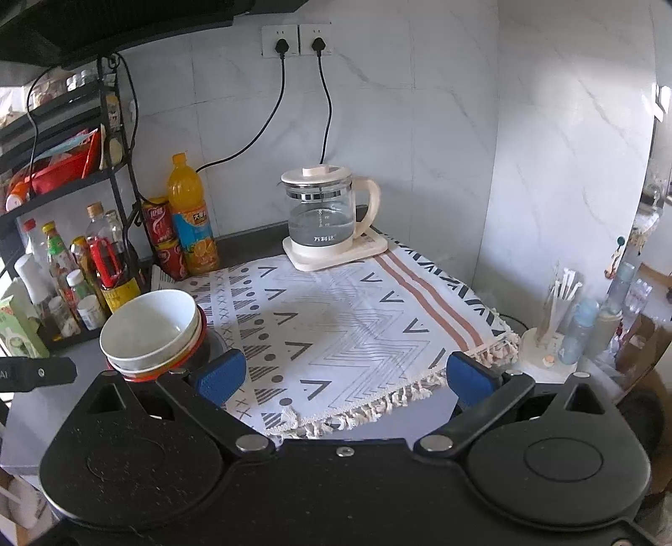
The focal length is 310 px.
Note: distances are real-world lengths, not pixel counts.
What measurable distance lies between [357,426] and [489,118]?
1.034 m

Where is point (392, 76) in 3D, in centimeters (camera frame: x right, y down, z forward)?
(12.4, -53.8, 70.8)

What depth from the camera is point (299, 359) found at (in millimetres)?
470

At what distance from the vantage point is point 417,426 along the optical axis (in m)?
0.461

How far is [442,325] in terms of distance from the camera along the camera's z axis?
0.522 m

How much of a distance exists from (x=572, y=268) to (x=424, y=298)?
65.1cm

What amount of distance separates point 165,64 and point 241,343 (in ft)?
1.995

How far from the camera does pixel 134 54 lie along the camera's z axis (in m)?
0.422

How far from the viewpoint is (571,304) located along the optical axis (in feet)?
2.298

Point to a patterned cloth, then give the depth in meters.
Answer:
[357,328], 0.522 meters

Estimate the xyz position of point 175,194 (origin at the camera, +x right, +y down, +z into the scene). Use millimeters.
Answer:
(-356, -174, 568)

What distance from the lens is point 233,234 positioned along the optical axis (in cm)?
74.8

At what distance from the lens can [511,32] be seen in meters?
0.697

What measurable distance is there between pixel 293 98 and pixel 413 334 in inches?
22.96

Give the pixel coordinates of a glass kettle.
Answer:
(328,219)

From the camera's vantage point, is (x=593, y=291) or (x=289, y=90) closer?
(x=289, y=90)

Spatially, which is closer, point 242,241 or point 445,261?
point 242,241

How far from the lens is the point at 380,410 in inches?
16.44

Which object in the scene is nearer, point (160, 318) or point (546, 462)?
point (546, 462)
